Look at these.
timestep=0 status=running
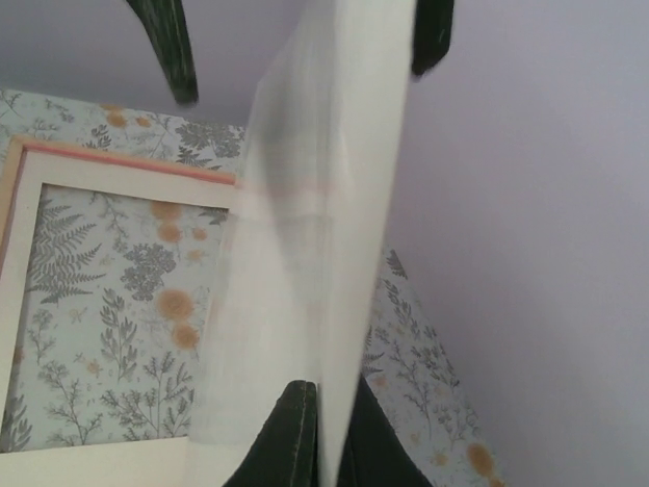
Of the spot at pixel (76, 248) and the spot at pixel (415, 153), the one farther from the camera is the spot at pixel (415, 153).
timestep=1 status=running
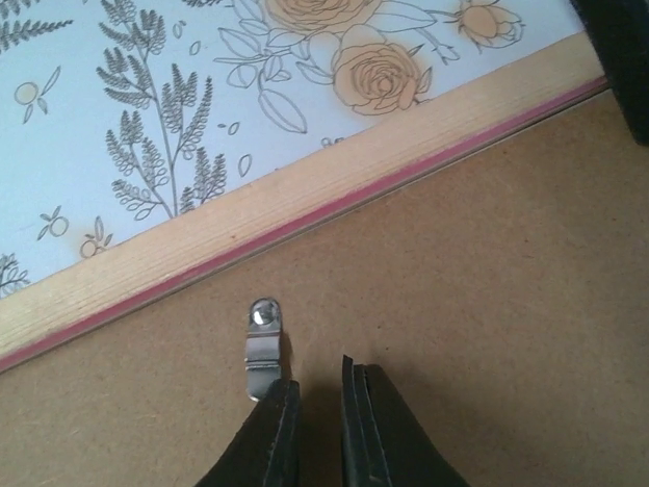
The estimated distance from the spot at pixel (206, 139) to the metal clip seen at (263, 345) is 66 millimeters.
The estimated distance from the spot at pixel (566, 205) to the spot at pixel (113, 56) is 147 millimeters.
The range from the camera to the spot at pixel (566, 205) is 117 millimeters.
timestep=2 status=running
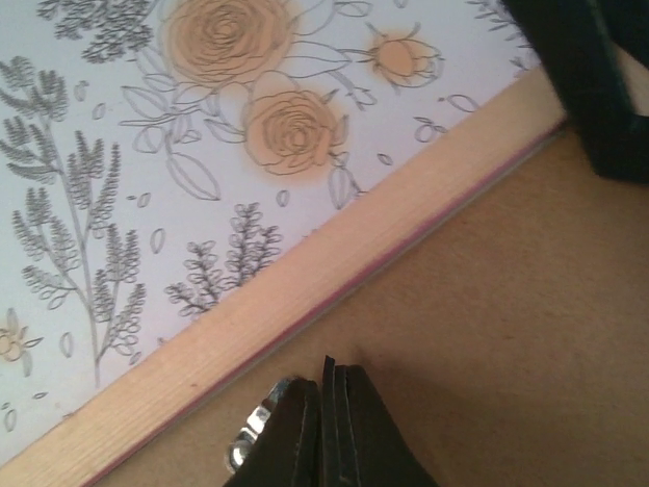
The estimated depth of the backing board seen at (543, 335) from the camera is 106 millimeters.
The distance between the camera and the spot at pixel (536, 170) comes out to 112 millimeters.
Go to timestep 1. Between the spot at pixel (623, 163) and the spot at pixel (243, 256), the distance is 104 millimeters.
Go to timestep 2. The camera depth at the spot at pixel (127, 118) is 134 millimeters.
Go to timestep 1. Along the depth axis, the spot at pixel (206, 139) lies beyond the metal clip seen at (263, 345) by 25 millimeters.
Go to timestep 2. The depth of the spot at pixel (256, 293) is 110 millimeters.
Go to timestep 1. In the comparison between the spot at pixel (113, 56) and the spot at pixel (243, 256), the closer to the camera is the spot at pixel (243, 256).
